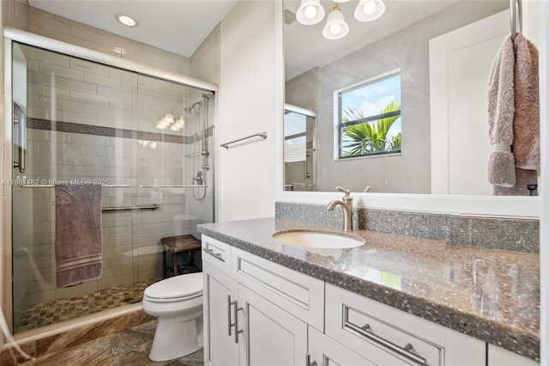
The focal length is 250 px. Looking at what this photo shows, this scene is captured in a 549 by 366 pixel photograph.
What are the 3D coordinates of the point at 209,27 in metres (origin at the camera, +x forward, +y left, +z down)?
(2.32, 0.61, -1.48)

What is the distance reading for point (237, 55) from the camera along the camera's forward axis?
202 cm

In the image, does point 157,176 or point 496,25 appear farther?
point 157,176

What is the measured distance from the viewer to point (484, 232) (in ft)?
2.57

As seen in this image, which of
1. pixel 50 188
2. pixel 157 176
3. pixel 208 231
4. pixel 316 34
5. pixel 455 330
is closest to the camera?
pixel 455 330

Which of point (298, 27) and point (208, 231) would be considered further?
point (298, 27)

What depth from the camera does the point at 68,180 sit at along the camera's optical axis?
6.27 feet

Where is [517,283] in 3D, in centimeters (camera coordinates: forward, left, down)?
(51, -51, 21)

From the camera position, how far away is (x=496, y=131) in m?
0.78

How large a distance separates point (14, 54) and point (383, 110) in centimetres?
229

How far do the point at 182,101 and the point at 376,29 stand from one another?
180 centimetres

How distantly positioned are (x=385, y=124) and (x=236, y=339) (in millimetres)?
1109

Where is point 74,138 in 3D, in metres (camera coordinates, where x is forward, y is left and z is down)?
(2.06, 1.68, -0.37)

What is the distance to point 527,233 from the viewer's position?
2.35ft

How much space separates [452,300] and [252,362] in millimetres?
768

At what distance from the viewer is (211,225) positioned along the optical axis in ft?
4.20

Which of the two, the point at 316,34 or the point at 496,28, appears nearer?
the point at 496,28

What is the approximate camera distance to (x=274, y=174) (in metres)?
1.62

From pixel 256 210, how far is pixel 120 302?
141 cm

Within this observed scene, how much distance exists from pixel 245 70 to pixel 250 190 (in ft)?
3.06

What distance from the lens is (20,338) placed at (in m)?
1.55

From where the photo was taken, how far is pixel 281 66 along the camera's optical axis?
5.10 ft

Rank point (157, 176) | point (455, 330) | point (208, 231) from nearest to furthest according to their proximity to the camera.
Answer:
point (455, 330), point (208, 231), point (157, 176)
